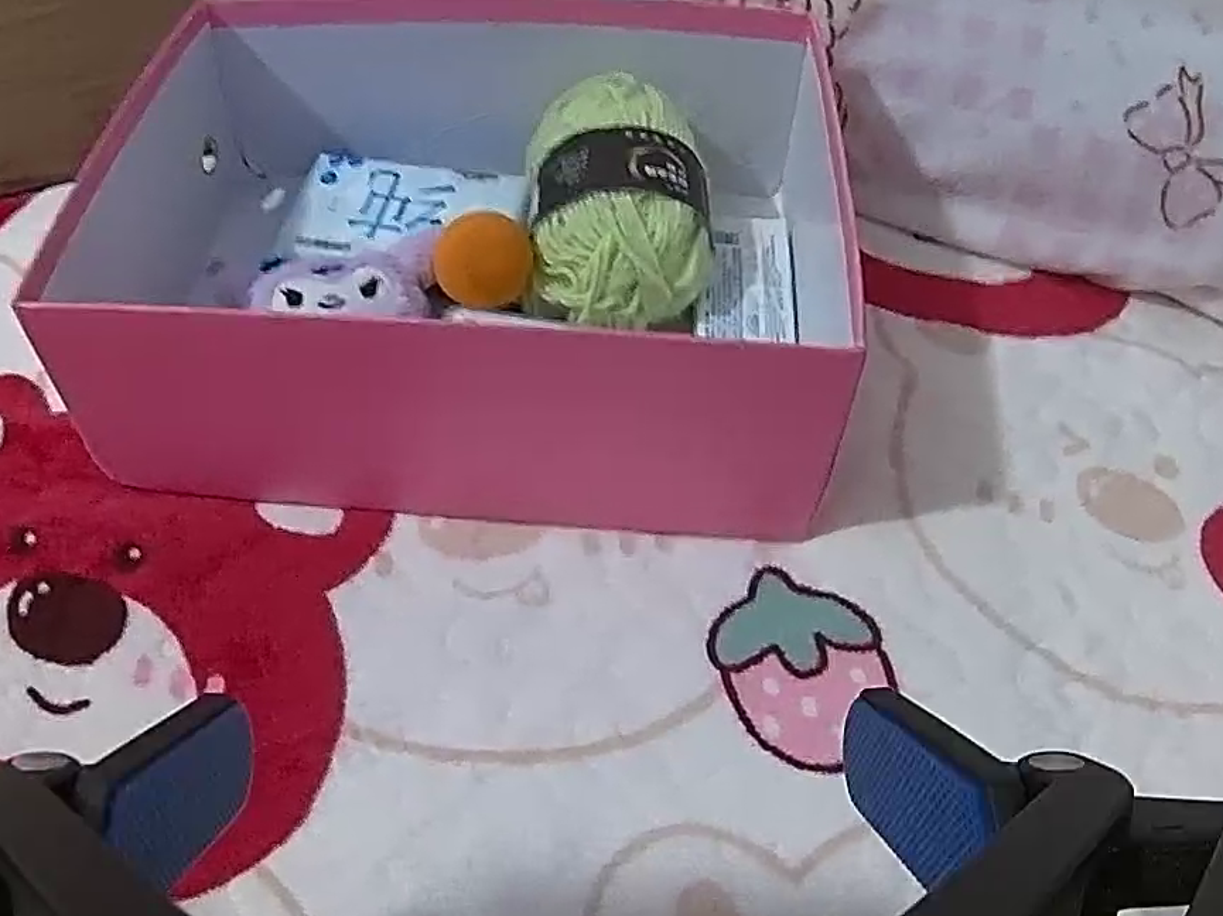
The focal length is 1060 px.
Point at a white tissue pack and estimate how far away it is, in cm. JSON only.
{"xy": [386, 205], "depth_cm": 50.4}
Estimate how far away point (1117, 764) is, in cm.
33.5
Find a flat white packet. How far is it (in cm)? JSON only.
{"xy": [754, 290], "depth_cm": 46.3}
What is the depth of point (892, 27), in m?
0.462
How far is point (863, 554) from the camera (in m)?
0.402
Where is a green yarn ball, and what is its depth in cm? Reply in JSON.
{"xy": [619, 205], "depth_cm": 42.7}
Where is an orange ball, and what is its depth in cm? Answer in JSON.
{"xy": [481, 257], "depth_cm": 43.7}
